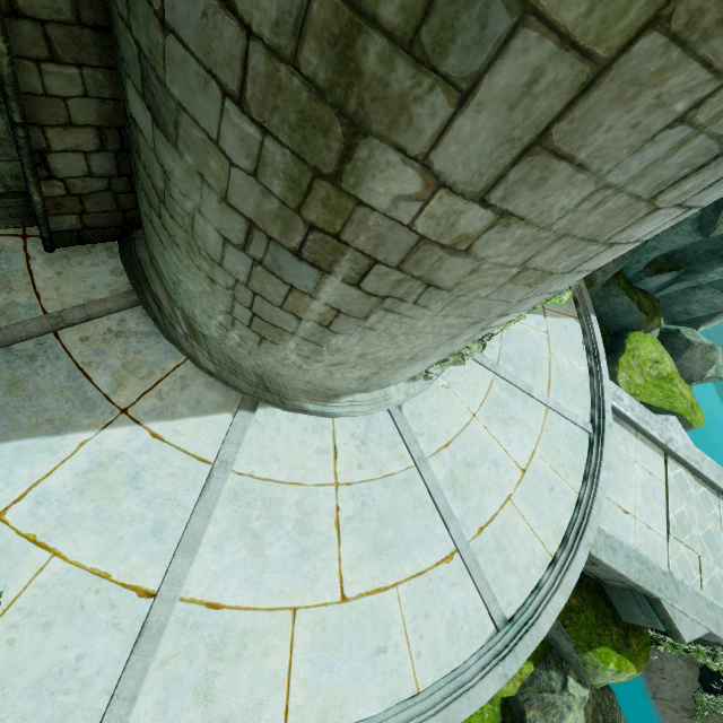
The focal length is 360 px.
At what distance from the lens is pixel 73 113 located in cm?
344

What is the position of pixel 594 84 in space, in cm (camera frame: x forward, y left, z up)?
(152, -98, 117)

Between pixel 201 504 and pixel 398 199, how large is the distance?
413 cm

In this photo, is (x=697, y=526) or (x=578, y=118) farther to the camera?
(x=697, y=526)

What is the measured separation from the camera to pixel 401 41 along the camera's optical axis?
1.53m

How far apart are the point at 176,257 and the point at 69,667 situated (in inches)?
165

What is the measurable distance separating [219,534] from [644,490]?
8.99 m

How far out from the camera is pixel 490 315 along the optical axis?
3465 mm

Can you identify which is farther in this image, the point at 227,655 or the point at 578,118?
the point at 227,655

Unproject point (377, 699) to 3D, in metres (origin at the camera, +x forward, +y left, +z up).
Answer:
(4.49, -0.20, -4.20)

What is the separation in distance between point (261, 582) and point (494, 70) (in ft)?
17.0

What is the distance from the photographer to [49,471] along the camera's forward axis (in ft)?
13.0

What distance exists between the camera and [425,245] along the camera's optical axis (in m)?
2.45

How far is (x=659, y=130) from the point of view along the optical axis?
1678 millimetres

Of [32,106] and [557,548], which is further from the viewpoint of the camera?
[557,548]

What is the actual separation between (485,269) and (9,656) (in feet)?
17.9

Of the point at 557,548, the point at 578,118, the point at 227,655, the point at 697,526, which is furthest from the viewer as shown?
the point at 697,526

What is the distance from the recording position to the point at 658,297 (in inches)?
468

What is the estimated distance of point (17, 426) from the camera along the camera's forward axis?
3971mm

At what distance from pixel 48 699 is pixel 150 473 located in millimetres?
2090

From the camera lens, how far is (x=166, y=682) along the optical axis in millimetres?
3752

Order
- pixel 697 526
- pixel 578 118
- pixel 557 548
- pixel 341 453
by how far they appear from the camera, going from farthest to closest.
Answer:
pixel 697 526, pixel 557 548, pixel 341 453, pixel 578 118

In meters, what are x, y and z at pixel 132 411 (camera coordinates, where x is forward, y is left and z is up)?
(4.47, 2.83, -0.62)
